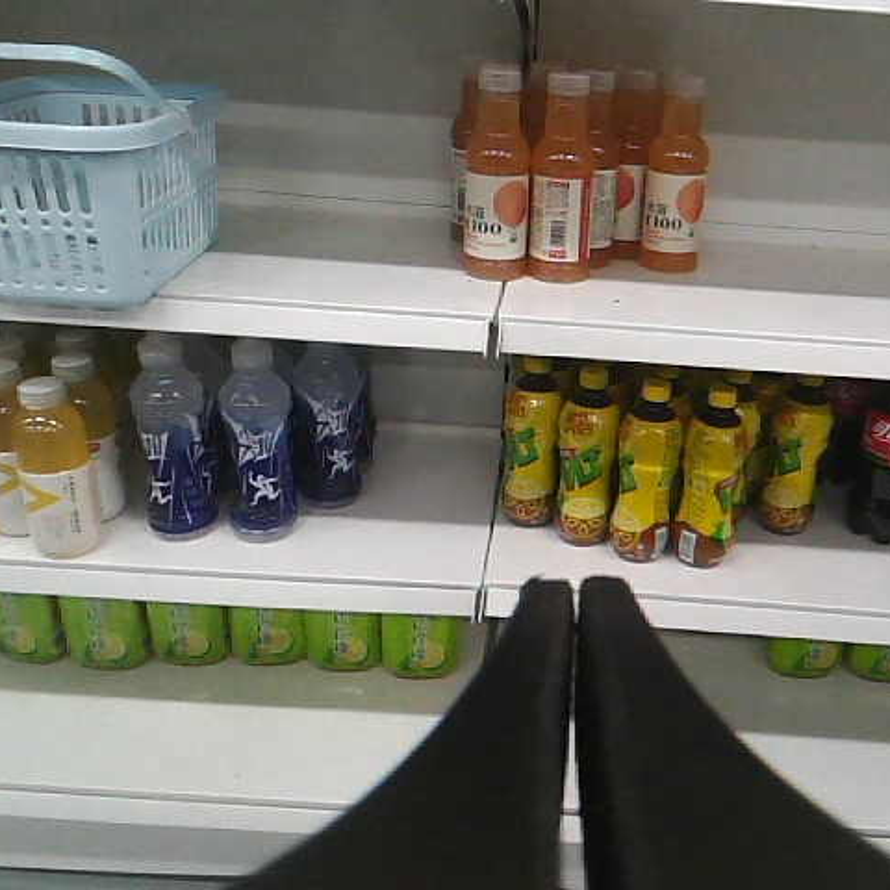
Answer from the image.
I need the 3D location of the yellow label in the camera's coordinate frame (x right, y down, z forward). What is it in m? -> (0.148, 0.049, 0.956)
